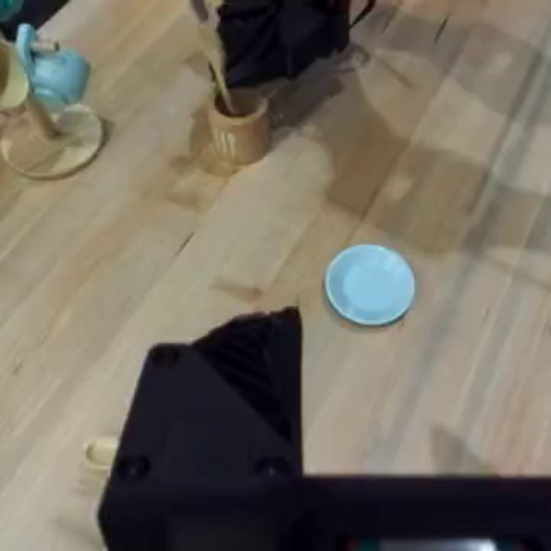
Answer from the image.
Side to side, the width of the light blue plate at pixel [369, 283] is about 80 millimeters.
The distance between the lens and the light blue plate at pixel [369, 283] is 499 millimeters.
